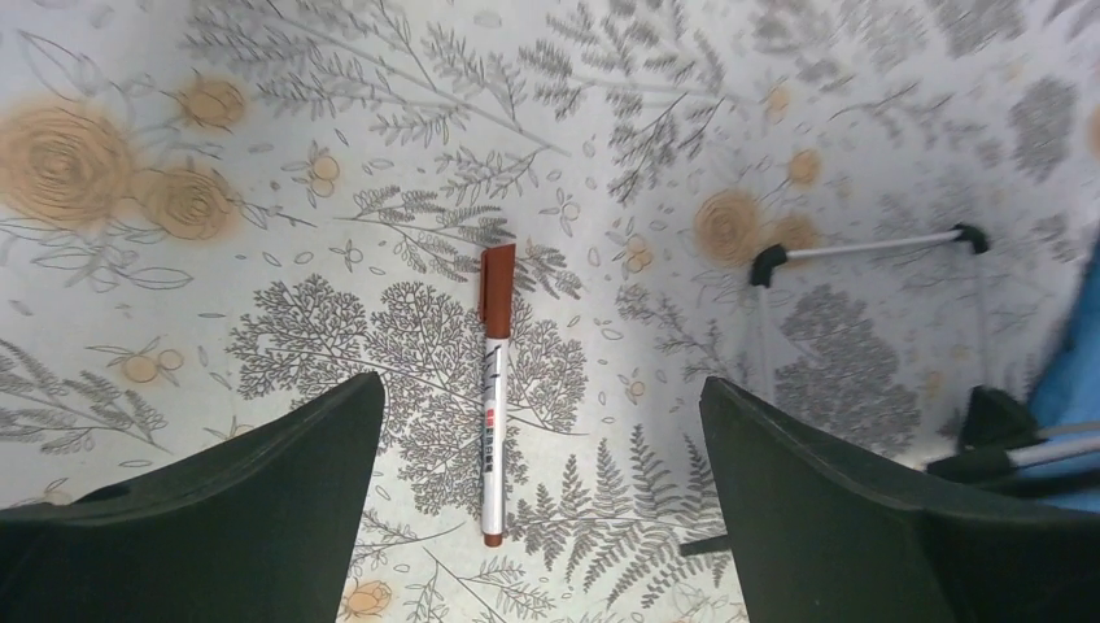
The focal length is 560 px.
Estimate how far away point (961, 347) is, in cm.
34.4
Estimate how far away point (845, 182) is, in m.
0.300
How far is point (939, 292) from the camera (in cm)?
33.2
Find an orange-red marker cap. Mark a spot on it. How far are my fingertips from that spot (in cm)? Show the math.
Where the fingertips would meet: at (544, 387), depth ~ 14.9 cm
Orange-red marker cap: at (498, 258), depth ~ 24.1 cm
Forward = object depth - fingertip depth = 24.1 - 14.9 = 9.2 cm
Right of the fingertips ~ -2.1 cm
Down from the fingertips ~ -4.4 cm
Total distance = sqrt(forward**2 + right**2 + down**2) = sqrt(9.2**2 + (-2.1)**2 + (-4.4)**2) = 10.4 cm
